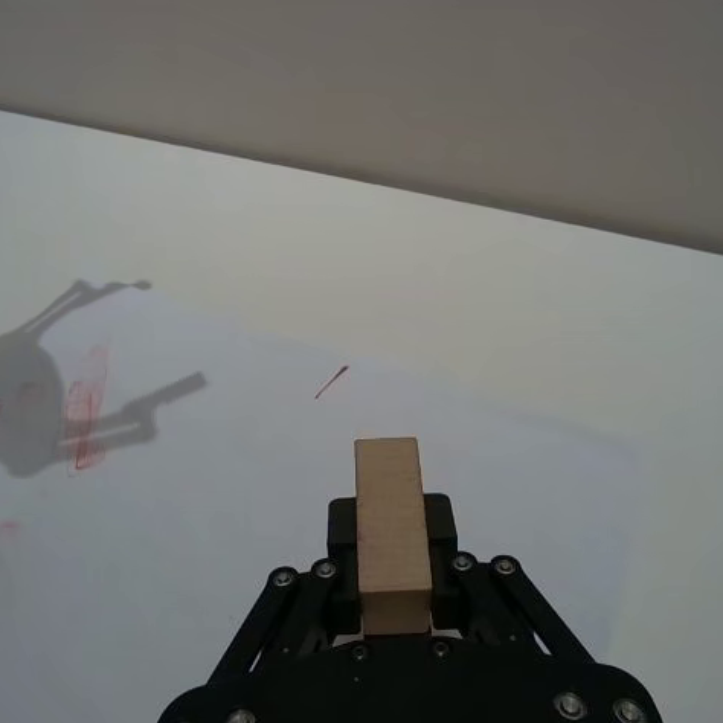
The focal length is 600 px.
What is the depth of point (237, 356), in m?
0.285
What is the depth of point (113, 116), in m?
0.452
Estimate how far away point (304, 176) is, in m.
0.375
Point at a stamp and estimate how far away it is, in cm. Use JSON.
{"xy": [391, 520], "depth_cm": 15.5}
